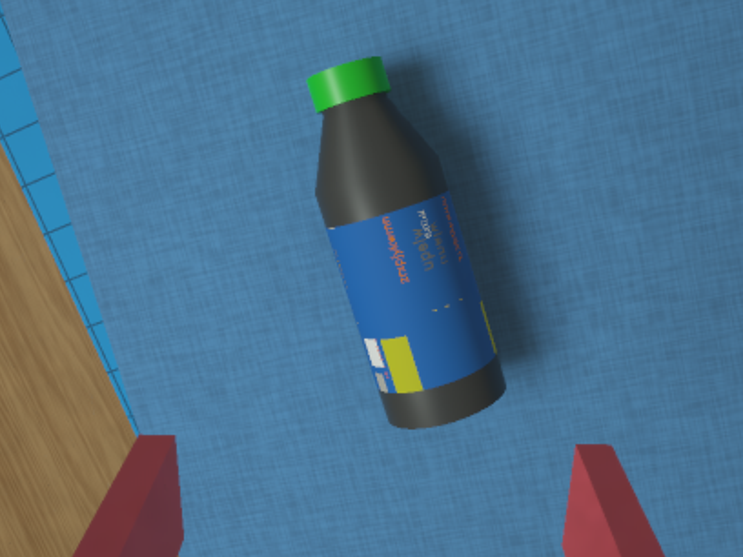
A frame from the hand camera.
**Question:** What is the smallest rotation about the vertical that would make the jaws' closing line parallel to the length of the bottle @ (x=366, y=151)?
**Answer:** 71 degrees

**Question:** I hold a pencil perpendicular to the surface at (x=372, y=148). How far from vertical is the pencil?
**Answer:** 27 degrees

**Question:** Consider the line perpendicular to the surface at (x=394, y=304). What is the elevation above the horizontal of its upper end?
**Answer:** 81 degrees

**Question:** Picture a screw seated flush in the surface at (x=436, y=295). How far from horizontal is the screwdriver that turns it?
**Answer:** 62 degrees

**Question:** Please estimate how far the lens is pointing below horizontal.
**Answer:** 75 degrees

